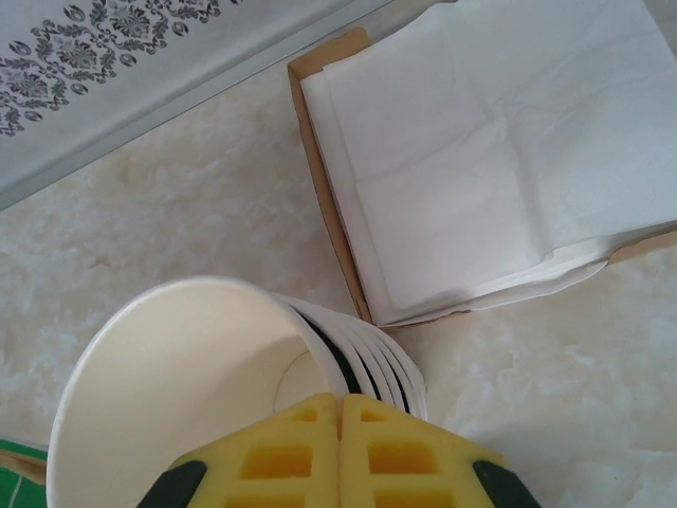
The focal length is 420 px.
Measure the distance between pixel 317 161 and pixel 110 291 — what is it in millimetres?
240

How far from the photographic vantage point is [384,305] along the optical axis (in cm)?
26.6

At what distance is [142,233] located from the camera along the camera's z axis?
1.282ft

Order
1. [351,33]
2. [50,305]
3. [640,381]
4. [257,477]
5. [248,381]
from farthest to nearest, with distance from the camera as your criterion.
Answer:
[50,305] → [351,33] → [640,381] → [248,381] → [257,477]

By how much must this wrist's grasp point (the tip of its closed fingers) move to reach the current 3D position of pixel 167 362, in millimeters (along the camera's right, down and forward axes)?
(-57, -1, 43)

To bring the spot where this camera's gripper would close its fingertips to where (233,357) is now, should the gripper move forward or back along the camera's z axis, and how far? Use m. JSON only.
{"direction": "forward", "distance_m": 0.062}

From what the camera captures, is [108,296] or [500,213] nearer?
[500,213]

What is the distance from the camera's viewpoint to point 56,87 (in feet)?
1.28

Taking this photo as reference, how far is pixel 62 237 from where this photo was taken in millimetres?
422

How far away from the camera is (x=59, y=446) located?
111 mm

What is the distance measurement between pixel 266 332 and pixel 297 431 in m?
0.08

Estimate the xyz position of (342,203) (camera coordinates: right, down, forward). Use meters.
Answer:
(0.002, -0.039, 0.293)

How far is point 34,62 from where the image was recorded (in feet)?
1.19

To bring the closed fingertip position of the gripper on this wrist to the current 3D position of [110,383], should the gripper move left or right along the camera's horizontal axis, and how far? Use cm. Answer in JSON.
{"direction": "left", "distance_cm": 6.9}

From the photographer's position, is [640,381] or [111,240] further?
[111,240]

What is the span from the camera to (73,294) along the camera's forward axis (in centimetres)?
40.2

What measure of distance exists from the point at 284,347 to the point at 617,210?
0.621 ft

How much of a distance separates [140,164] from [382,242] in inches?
10.87

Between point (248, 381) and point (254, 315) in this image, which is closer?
point (254, 315)

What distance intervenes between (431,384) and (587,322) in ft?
0.35

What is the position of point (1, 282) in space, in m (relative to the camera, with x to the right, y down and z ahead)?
(-0.358, 0.025, 0.436)

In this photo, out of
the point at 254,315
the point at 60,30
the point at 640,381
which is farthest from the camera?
the point at 60,30

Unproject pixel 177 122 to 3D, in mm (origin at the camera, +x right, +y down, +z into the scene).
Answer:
(-159, -134, 407)

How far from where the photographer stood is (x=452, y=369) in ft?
0.92

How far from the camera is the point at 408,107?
288 mm

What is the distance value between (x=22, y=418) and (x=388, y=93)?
0.44 metres

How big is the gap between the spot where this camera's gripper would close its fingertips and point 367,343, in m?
0.06
